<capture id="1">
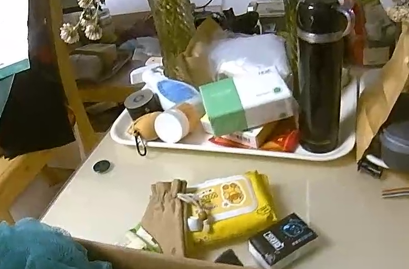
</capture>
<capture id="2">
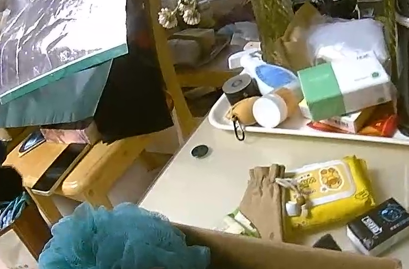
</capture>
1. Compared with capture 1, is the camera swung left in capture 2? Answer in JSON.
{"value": "yes"}
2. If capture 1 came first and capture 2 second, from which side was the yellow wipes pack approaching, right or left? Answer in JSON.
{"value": "left"}
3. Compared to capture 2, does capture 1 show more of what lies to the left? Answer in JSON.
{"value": "no"}
